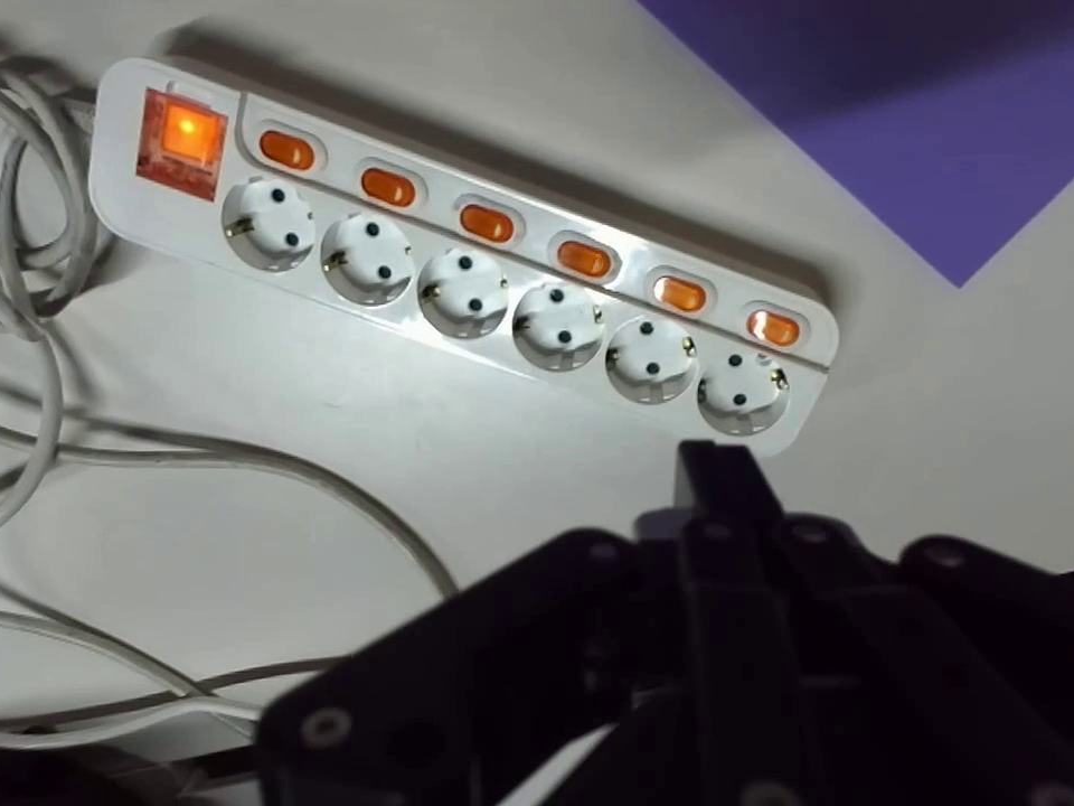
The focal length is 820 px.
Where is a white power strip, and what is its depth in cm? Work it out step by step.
Pixel: (239, 183)
Edge pixels: (94, 130), (822, 388)
Size in pixels = √((822 − 94)² + (388 − 130)²) = 772 px
True size ≈ 31.3 cm
Depth = focal length × true size / size in pixels = 820 × 31.3 / 772 = 33.2 cm
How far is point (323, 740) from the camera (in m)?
0.083
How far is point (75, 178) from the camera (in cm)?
35.6
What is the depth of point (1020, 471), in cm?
40.2
